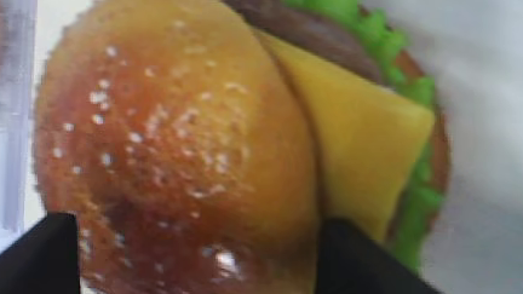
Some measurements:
<question>Does the cheese slice at pixel (348, 136) lie on the left-hand or right-hand side of the gripper?</question>
<answer>Right, judging by the image.</answer>
<question>Fingertips to the dark patty at pixel (293, 28): how far? Roughly is fine.</question>
<answer>Approximately 5 centimetres.</answer>
<question>What's the camera's distance to the cheese slice at pixel (348, 136)? Roughly is fine.</question>
<answer>Approximately 12 centimetres.</answer>
